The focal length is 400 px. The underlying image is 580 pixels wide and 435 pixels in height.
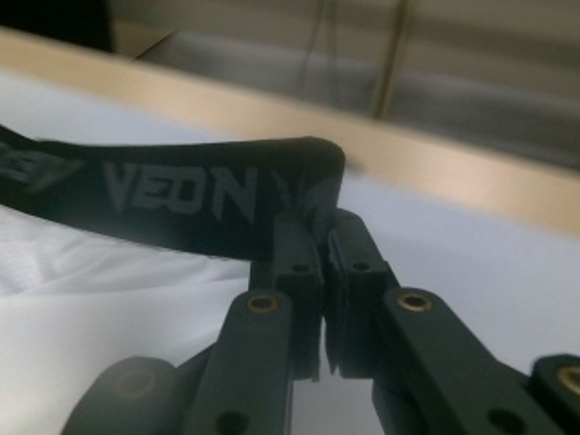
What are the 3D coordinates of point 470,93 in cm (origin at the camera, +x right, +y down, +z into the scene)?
(57.0, -39.3, 125.9)

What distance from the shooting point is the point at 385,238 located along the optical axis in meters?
0.26

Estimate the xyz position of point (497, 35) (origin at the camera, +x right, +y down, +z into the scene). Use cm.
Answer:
(59.1, -51.9, 113.2)

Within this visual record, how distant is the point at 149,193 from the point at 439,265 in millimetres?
186

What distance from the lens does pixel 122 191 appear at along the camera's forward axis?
137 millimetres

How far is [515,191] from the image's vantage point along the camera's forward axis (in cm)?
33.9

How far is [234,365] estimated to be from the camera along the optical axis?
55 mm

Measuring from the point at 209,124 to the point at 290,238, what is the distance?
1.128 feet

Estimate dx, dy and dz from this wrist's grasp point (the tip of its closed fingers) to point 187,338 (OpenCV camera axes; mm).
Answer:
(-59, 56, 91)

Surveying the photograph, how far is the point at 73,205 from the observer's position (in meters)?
0.15

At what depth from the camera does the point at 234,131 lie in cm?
39.9

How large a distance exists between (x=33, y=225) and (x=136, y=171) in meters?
0.16

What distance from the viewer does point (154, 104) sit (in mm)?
441

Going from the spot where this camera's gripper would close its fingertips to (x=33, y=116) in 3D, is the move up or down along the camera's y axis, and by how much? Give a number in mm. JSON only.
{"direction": "up", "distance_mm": 103}

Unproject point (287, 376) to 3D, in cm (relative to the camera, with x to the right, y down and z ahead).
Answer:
(0.0, 2.2, 5.5)

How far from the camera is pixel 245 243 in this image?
12.4 cm

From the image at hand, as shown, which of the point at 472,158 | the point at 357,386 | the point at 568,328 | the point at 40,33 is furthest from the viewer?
the point at 40,33

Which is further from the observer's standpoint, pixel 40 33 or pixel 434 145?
pixel 40 33

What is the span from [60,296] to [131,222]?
11.7cm

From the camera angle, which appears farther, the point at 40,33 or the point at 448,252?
the point at 40,33

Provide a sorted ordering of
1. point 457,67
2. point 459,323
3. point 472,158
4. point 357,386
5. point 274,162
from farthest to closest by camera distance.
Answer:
point 457,67
point 472,158
point 357,386
point 274,162
point 459,323

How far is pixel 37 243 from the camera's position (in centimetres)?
24.0

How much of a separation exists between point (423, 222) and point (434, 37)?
109.7 centimetres

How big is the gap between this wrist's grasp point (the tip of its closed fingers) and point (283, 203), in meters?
0.01

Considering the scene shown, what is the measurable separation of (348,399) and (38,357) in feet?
0.50

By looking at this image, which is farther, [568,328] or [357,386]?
[568,328]

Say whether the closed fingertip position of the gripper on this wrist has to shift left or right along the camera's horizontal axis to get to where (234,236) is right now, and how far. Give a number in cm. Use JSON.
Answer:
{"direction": "left", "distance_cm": 2.3}
